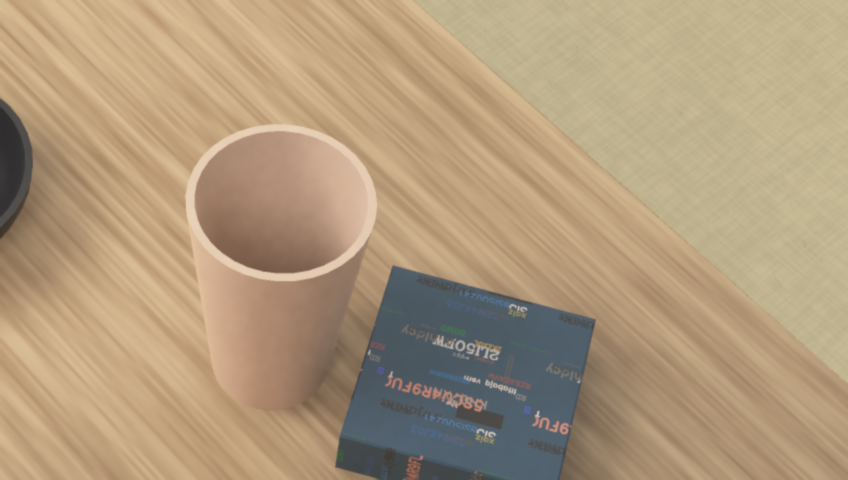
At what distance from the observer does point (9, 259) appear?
73.8 centimetres

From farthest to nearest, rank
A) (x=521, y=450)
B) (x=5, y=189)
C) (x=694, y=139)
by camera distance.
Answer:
(x=694, y=139)
(x=5, y=189)
(x=521, y=450)

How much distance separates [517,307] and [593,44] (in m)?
1.22

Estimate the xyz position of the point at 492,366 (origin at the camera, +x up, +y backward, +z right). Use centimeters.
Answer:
(-4.9, -70.3, 2.6)

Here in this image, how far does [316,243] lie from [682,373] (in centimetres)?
16.3

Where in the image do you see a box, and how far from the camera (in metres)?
(464, 385), 0.697 metres

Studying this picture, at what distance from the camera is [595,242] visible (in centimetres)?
77.4

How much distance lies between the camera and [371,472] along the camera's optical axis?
27.45 inches

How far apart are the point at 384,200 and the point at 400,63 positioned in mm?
76

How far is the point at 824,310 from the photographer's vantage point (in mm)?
1756

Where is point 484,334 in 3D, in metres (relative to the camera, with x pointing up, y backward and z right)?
(-0.037, -0.711, 0.024)

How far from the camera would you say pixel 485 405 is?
0.69 meters

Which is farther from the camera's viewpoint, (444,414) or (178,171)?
(178,171)

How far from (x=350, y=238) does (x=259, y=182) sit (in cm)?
4.0

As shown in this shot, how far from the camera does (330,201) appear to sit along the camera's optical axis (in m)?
0.67

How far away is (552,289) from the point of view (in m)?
0.76

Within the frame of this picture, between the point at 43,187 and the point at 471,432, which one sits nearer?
the point at 471,432

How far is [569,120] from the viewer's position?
1852mm
